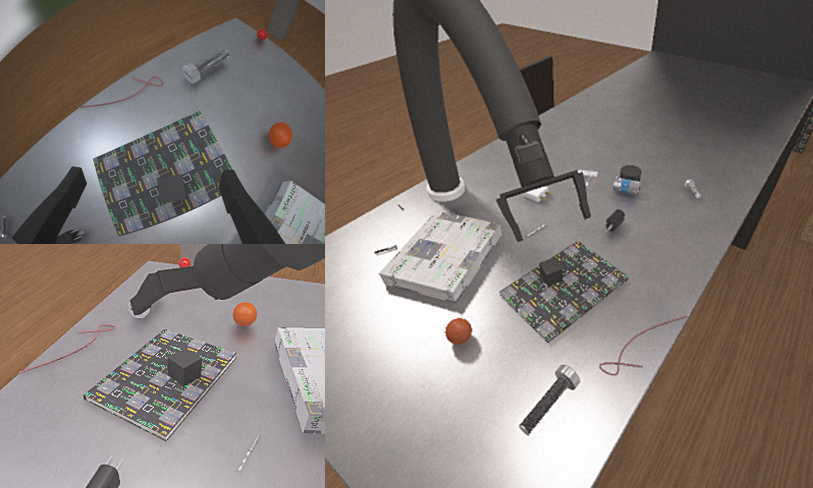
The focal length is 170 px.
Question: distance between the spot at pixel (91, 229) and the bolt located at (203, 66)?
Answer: Around 13.9 inches.

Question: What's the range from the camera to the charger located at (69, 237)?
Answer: Around 7.6 inches.

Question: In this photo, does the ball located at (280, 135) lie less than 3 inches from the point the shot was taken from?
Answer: Nope.

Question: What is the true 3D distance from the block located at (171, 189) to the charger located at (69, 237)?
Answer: Around 7.4 inches.

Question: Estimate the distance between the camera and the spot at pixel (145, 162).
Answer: Around 9.9 inches.

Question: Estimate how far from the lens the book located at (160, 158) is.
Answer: Around 9.9 inches.

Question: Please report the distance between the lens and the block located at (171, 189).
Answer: Around 7.8 inches.

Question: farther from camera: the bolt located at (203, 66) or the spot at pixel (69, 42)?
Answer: The spot at pixel (69, 42).

